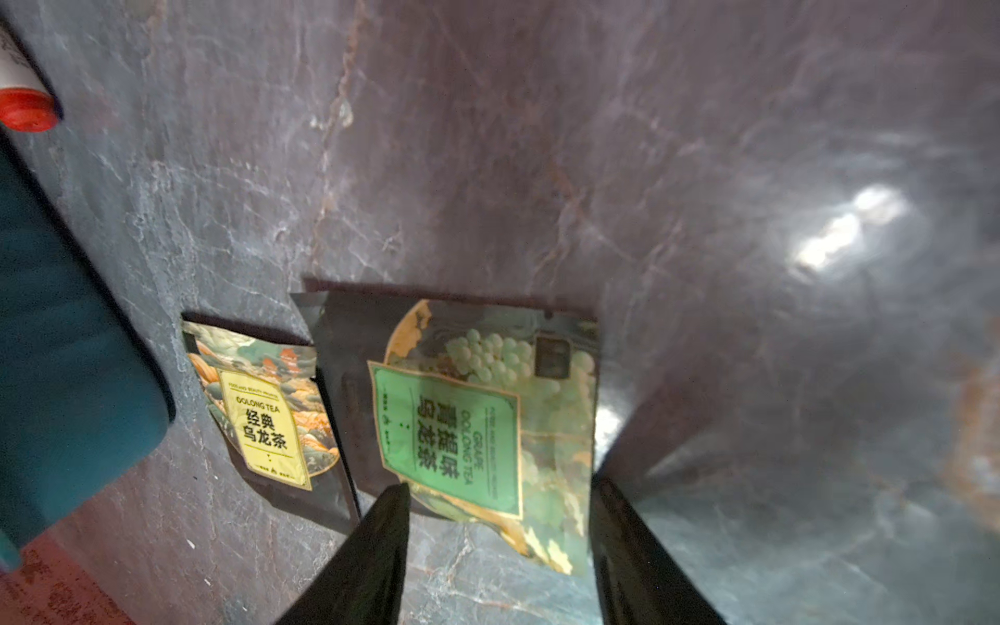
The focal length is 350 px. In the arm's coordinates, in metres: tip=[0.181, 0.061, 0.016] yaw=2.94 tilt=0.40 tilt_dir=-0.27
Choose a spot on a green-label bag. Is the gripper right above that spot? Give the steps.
Green-label bag: at (459, 423)
Going straight down, the gripper lands at: (503, 489)
Error right in the image ~ -0.014 m
Error up in the image ~ 0.015 m
Image right, in the arm's axes = (cos(yaw), sin(yaw)) = (cos(2.94), sin(2.94)) = (-0.980, 0.200)
Image up, in the arm's axes = (-sin(yaw), cos(yaw)) = (-0.200, -0.980)
Move = error right * image right + error up * image up = -0.014 * (-0.980, 0.200) + 0.015 * (-0.200, -0.980) = (0.011, -0.018) m
Goal = tip + move = (0.181, 0.061) + (0.011, -0.018) = (0.192, 0.043) m
Distance to move = sqrt(0.011**2 + (-0.018)**2) = 0.021 m
Lined up (within 0.02 m)? 0.021 >= 0.02, so no
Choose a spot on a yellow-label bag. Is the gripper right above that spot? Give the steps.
Yellow-label bag: at (264, 417)
Going straight down, the gripper lands at: (503, 489)
Error right in the image ~ -0.105 m
Error up in the image ~ -0.013 m, ignoring height (the point only appears above the landing spot because of the viewpoint)
Image right, in the arm's axes = (cos(yaw), sin(yaw)) = (cos(2.94), sin(2.94)) = (-0.980, 0.200)
Image up, in the arm's axes = (-sin(yaw), cos(yaw)) = (-0.200, -0.980)
Move = error right * image right + error up * image up = -0.105 * (-0.980, 0.200) + (-0.013) * (-0.200, -0.980) = (0.105, -0.008) m
Goal = tip + move = (0.181, 0.061) + (0.105, -0.008) = (0.286, 0.053) m
Distance to move = sqrt(0.105**2 + (-0.008)**2) = 0.105 m
Lined up (within 0.02 m)? 0.105 >= 0.02, so no
